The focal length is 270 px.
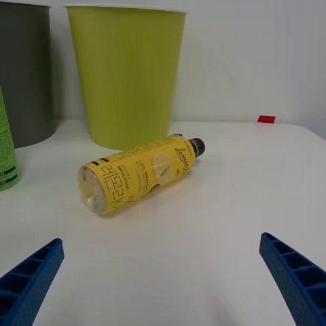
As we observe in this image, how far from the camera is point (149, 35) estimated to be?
38.9 centimetres

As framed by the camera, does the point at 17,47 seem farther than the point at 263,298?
Yes

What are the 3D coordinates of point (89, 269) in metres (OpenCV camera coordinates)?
(-0.070, 0.102, 0.251)

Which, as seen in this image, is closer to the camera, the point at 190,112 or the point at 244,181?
the point at 244,181

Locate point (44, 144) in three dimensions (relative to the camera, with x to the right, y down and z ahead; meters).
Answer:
(-0.219, -0.033, 0.493)

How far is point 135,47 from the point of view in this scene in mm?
394

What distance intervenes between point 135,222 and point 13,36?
12.95 inches

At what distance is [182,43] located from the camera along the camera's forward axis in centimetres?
56.7

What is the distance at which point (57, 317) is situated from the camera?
0.684ft

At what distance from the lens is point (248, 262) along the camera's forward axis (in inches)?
10.59

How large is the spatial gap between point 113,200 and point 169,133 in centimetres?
30.6

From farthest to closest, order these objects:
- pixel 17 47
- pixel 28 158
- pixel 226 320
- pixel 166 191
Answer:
pixel 28 158 → pixel 17 47 → pixel 166 191 → pixel 226 320

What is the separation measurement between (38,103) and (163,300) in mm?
397

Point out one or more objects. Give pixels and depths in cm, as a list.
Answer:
- yellow bottle (138, 175): 31.9 cm
- light green bin (128, 74): 41.6 cm

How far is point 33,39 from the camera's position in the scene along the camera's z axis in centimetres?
42.0

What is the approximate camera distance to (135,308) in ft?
0.72

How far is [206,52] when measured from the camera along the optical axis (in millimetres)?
580

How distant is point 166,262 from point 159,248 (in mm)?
20
